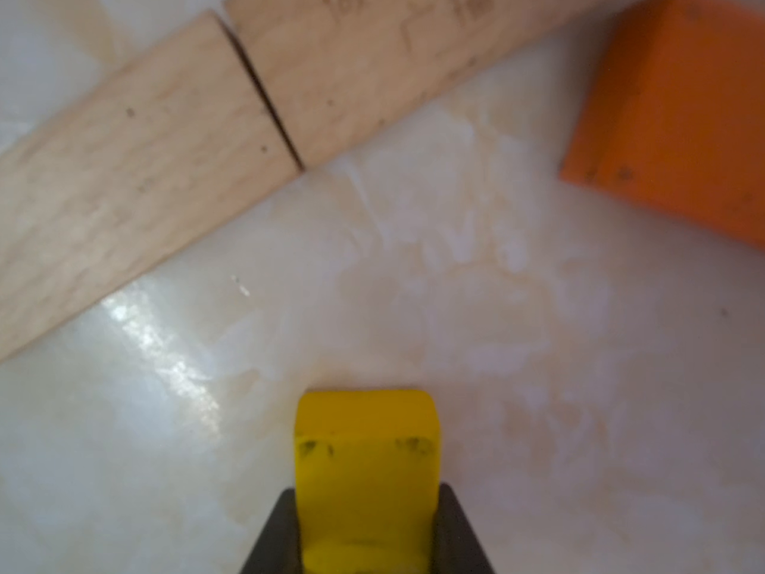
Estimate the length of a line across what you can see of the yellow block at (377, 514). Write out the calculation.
Real size: about 2.7 cm
Edges: (297, 514), (434, 514)
Size in the image = 434 - 297 = 137 px
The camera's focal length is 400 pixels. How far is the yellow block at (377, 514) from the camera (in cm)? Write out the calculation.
Distance = focal length * real size / size in the image = 400 * 2.7 / 137 = 7.9 cm
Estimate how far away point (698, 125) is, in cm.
6.3
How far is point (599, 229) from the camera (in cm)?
8.1
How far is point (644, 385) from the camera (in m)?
0.09
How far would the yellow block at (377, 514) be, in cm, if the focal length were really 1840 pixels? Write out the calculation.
Distance = focal length * real size / size in the image = 1840 * 2.7 / 137 = 36.3 cm
